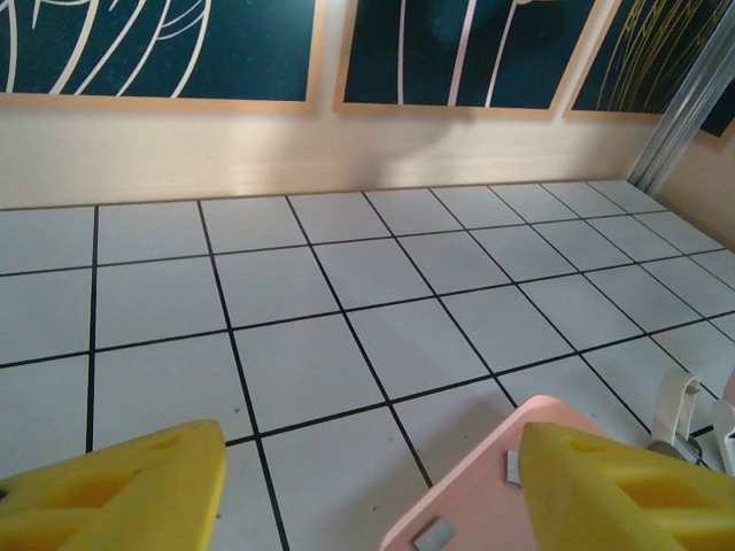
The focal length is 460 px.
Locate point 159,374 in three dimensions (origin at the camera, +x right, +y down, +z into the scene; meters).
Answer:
(-0.150, 0.070, 0.328)

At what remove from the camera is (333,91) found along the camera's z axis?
490 millimetres

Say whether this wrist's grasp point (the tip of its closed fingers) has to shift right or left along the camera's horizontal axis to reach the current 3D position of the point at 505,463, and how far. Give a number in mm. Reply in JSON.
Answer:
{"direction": "right", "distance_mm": 98}

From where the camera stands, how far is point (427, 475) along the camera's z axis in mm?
305

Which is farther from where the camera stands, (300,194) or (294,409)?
(300,194)

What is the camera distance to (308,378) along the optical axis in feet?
1.145

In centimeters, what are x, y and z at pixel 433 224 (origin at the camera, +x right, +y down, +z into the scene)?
(8.3, -6.5, 55.4)

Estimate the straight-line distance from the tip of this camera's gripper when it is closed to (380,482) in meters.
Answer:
0.225

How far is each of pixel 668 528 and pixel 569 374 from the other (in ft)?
1.237

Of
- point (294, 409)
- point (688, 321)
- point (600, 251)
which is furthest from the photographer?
point (600, 251)

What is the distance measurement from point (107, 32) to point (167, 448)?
426mm

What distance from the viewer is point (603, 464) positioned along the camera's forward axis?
7.1 centimetres

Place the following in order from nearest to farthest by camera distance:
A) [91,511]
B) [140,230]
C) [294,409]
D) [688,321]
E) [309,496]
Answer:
[91,511]
[309,496]
[294,409]
[140,230]
[688,321]

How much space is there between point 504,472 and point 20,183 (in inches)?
19.41

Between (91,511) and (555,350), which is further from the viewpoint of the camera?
(555,350)

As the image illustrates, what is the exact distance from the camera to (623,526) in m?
0.058

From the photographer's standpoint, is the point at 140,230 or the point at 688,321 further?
the point at 688,321

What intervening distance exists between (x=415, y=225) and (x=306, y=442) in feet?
1.017

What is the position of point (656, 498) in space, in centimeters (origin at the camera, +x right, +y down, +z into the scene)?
(4.6, 3.5, 7.1)

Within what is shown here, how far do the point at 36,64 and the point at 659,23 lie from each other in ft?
2.388

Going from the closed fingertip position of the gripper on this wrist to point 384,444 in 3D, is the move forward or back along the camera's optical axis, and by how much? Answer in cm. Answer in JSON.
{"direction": "forward", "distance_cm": 22.4}

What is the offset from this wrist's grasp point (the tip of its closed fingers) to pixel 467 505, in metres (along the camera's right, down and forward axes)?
(0.065, 0.113, 0.198)

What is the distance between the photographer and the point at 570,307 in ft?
1.564

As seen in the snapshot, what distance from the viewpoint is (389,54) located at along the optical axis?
0.488 metres

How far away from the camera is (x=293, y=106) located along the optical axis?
48.3 cm

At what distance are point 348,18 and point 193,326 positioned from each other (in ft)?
1.088

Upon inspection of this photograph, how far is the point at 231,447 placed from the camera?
0.973 feet
